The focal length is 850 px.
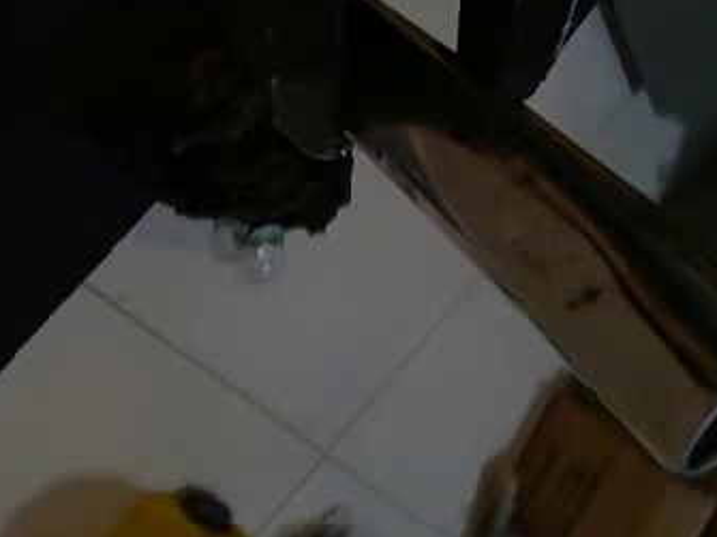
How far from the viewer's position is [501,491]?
138.4 centimetres

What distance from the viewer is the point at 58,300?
0.778 meters

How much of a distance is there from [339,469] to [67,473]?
39.6cm

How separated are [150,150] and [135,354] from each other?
0.270m

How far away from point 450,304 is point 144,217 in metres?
0.484

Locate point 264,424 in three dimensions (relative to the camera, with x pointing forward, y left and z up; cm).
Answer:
(102.8, 11.5, -18.7)

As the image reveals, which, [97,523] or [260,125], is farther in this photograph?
[97,523]

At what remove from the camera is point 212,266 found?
2.864 feet

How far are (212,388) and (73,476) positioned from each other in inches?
6.73

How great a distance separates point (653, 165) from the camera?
1.305 meters

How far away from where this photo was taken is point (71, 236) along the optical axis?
753mm

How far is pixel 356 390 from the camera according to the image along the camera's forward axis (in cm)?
110.5

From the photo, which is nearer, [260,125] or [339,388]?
[260,125]

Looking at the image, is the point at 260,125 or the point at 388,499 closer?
the point at 260,125

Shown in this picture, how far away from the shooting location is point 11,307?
0.750 meters

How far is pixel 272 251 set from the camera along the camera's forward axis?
0.906 metres

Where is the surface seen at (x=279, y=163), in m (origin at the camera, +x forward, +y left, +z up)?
(0.748, 0.071, 0.093)
